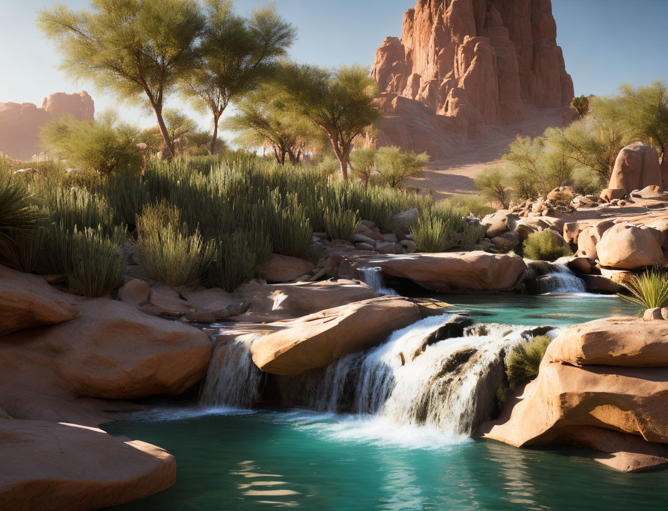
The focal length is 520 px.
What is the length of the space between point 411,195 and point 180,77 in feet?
42.6

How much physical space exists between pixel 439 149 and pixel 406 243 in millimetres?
50523

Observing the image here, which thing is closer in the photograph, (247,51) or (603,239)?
(603,239)

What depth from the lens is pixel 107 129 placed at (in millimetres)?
14867

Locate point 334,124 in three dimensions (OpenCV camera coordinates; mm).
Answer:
(54, -7669, 30859)

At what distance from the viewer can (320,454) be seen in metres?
4.91

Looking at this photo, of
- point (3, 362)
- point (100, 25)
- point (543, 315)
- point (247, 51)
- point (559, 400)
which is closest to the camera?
point (559, 400)

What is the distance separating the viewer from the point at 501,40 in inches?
3081

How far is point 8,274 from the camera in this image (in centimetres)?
676

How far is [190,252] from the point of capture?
8.89m

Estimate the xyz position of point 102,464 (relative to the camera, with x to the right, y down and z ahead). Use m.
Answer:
(-1.68, 1.52, 3.81)

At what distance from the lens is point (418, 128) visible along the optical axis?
61.9 metres

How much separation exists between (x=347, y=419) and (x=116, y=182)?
29.5 ft

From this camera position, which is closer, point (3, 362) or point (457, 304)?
point (3, 362)

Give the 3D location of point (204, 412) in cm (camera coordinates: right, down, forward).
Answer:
(-158, 191, 641)

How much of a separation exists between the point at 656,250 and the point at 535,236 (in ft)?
11.2

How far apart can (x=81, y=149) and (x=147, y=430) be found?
11175 mm

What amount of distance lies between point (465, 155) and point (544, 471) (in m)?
60.9

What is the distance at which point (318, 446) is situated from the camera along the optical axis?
5.11 m

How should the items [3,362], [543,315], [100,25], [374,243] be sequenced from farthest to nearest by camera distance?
[100,25] → [374,243] → [543,315] → [3,362]

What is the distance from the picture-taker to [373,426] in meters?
5.78

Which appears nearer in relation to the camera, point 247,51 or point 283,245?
point 283,245

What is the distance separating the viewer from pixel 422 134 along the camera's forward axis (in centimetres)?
6150
